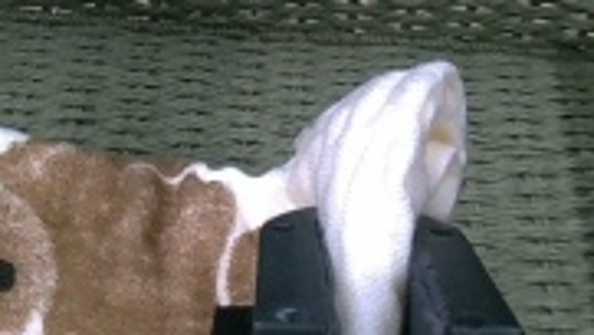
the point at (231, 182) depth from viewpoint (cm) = 9.5
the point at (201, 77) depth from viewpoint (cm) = 34.0
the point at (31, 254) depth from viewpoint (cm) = 8.6
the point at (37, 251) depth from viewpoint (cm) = 8.6
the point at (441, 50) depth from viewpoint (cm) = 36.2
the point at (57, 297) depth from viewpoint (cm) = 8.5
